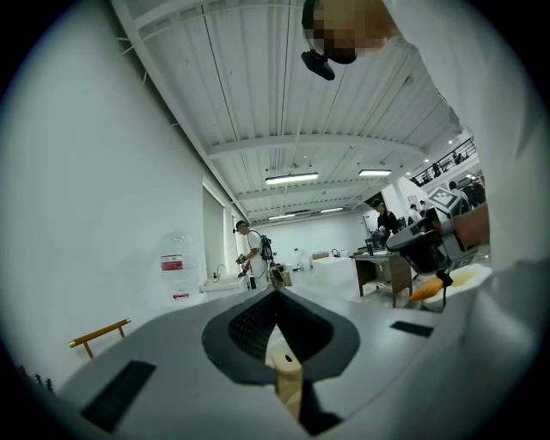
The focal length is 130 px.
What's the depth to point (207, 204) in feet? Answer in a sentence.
It's roughly 8.5 feet from the lens.
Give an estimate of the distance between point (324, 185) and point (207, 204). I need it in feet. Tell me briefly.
About 11.4 feet, straight-line.
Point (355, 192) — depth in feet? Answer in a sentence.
It's about 15.2 feet away.
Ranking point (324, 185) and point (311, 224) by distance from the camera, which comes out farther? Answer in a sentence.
Point (311, 224), it's more distant.
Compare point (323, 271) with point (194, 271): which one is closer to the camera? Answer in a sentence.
The closer one is point (194, 271).
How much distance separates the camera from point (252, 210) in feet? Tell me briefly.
16.4 feet from the camera.
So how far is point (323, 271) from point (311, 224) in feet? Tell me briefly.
Looks like 7.0 feet.
